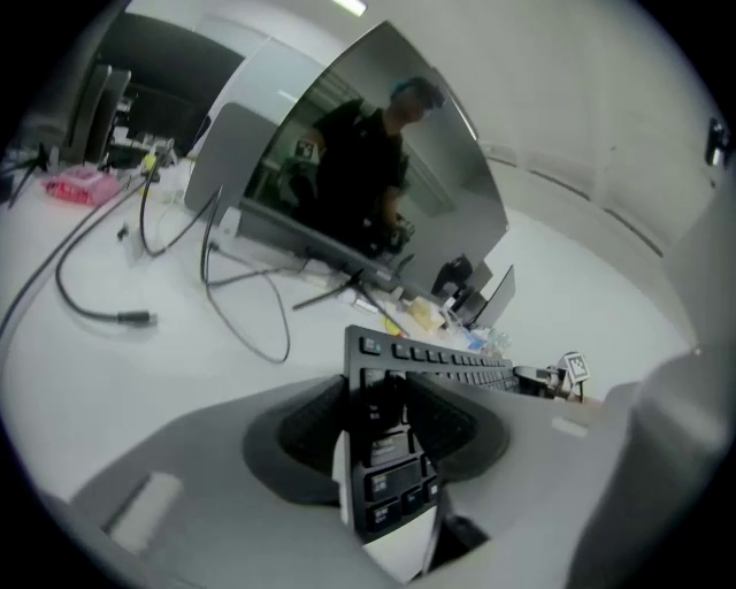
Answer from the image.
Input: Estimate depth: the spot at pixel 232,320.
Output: The depth is 203 millimetres.
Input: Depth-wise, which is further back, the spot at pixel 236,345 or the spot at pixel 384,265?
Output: The spot at pixel 384,265.
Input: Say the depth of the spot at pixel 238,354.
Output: 177 millimetres, roughly.
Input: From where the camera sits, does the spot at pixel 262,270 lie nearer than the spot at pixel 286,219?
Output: no
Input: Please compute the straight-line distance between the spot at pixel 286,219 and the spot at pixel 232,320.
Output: 175 millimetres
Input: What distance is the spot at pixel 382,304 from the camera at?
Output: Roughly 560 millimetres.
